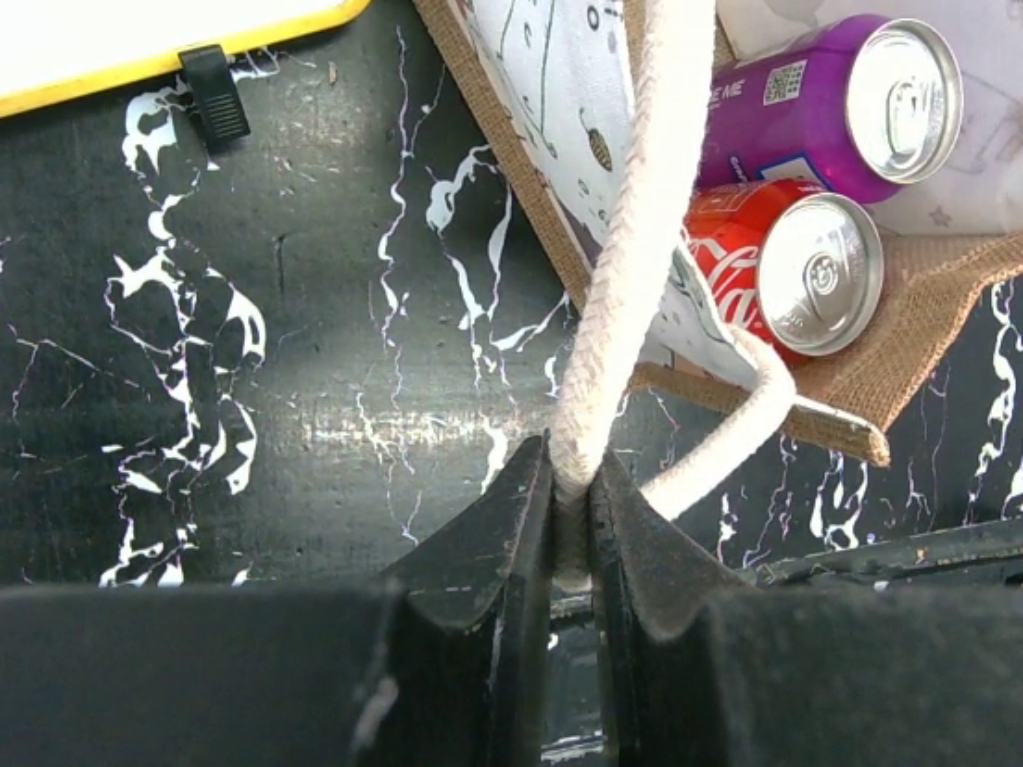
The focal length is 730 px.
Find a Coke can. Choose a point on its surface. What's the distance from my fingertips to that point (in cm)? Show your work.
Where the fingertips would meet: pixel (570, 455), depth: about 14.9 cm
Coke can: pixel (788, 254), depth: about 23.1 cm
Forward = object depth - fingertip depth = 23.1 - 14.9 = 8.2 cm
Right of the fingertips: about 6.8 cm
Down from the fingertips: about -5.3 cm
Total distance = sqrt(forward^2 + right^2 + down^2) = sqrt(8.2^2 + 6.8^2 + (-5.3)^2) = 11.9 cm
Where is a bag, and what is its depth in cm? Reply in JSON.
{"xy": [529, 0], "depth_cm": 19.2}
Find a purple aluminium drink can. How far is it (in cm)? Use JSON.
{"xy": [855, 108], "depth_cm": 23.6}
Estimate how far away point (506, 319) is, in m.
0.317
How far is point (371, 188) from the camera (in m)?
0.285
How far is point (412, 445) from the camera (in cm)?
30.8
